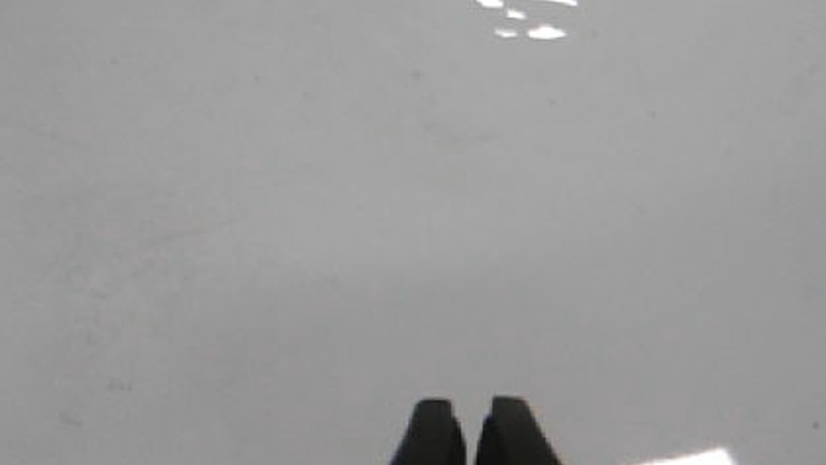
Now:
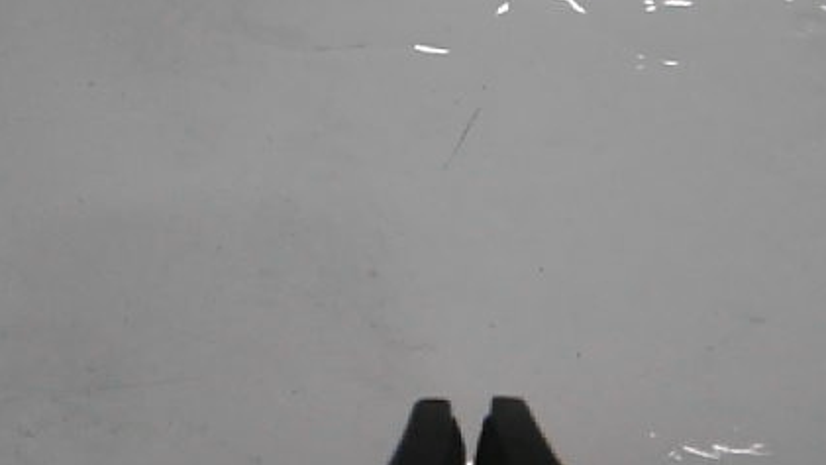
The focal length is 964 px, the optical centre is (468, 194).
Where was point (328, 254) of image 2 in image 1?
[367, 63]
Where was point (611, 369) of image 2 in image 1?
[691, 120]
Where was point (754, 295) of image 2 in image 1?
out of view
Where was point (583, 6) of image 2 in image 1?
out of view
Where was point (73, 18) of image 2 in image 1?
out of view
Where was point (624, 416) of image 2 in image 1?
[716, 166]
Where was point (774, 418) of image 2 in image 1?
out of view
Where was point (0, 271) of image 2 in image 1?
[50, 145]
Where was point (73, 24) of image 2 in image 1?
out of view
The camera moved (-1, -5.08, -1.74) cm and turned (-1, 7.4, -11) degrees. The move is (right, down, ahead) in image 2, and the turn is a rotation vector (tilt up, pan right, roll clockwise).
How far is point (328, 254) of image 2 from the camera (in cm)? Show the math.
Match in image 1: (367, 63)
Lens distortion: small
Corrected for the turn = (367, 63) rotated by (1, -7.4, 11) degrees = (268, 14)
Disparity in y = 14 - 254 = -240 px
Pixels from centre = 14 - 194 = -180 px
Depth = (focal length · move down - pixels from centre · move ahead) / disparity = (964 · (-5.08) - (-180) · (-1.74)) / (-240) = (-4897.12 - 313.2) / (-240) = -5210.32 / (-240) = 21.7 cm
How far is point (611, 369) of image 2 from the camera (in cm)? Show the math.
Match in image 1: (691, 120)
Lens distortion: small
Corrected for the turn = (691, 120) rotated by (1, -7.4, 11) degrees = (575, 136)
Disparity in y = 136 - 369 = -233 px
Pixels from centre = 136 - 194 = -58 px
Depth = (focal length · move down - pixels from centre · move ahead) / disparity = (964 · (-5.08) - (-58) · (-1.74)) / (-233) = (-4897.12 - 100.92) / (-233) = -4998.04 / (-233) = 21.5 cm
